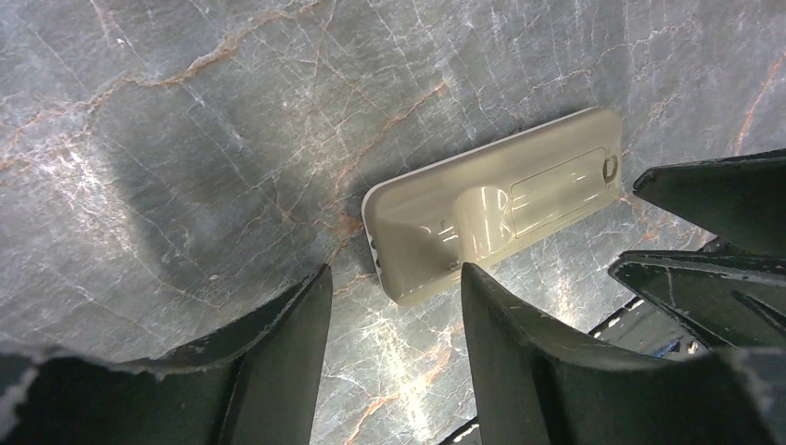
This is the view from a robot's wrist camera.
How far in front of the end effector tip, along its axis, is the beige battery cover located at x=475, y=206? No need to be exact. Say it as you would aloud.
two centimetres
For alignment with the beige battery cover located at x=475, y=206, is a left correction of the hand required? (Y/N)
N
